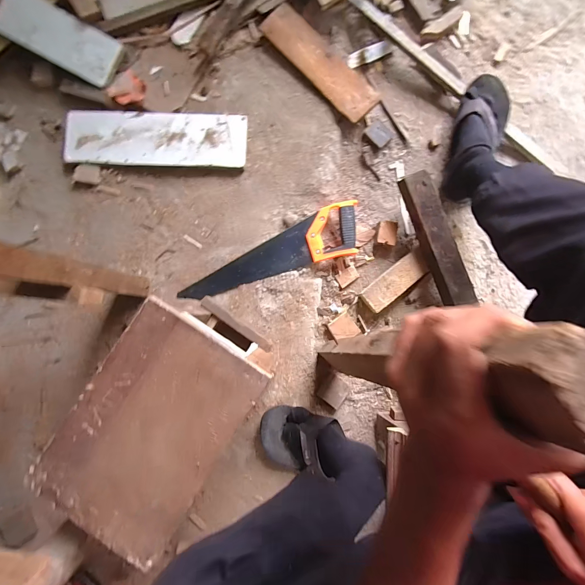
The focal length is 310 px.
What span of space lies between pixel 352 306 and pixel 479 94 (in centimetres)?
53.5

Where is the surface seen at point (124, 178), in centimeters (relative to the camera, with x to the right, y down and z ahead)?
(-38.4, -26.0, 69.3)

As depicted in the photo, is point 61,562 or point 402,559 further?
point 61,562

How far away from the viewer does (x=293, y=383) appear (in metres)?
0.676

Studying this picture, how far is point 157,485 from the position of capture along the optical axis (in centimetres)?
44.9

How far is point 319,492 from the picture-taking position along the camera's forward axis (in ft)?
1.599

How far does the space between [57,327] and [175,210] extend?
363 millimetres

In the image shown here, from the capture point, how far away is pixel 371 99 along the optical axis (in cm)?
69.4

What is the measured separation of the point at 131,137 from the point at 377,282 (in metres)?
0.643

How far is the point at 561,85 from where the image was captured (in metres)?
0.736

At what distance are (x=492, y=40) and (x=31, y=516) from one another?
1.515m

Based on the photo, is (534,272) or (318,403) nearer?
(534,272)

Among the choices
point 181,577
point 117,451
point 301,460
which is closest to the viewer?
point 181,577

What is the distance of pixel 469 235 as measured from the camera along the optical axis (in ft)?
2.354

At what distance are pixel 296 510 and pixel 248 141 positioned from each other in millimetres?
707

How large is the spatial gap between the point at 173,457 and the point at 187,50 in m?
0.854

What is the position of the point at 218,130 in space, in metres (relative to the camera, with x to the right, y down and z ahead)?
(-0.167, -0.366, 0.685)

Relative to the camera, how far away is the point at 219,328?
2.132 feet

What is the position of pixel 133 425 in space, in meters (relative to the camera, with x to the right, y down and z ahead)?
(-0.231, 0.193, 0.454)

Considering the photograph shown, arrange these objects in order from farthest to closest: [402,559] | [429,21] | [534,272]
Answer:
[429,21] > [534,272] > [402,559]

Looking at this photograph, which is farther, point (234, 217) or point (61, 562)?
point (234, 217)

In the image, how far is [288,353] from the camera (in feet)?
2.199

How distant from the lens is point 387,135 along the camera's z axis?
720 mm
